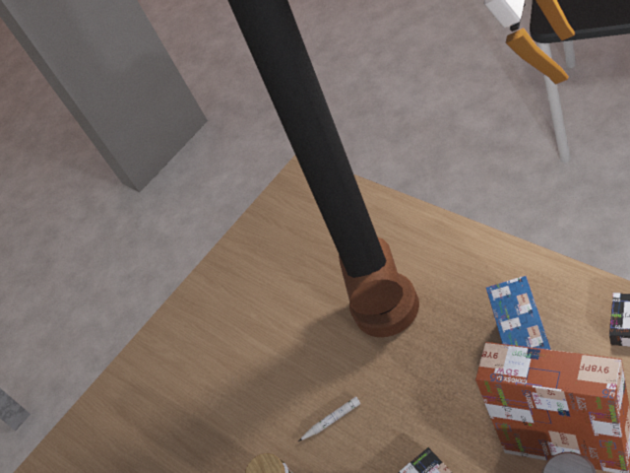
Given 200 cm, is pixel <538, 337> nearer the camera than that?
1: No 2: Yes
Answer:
2
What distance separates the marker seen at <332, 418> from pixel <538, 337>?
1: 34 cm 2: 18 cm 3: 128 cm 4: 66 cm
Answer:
1
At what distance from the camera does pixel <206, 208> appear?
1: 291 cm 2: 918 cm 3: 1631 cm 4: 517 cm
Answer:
1
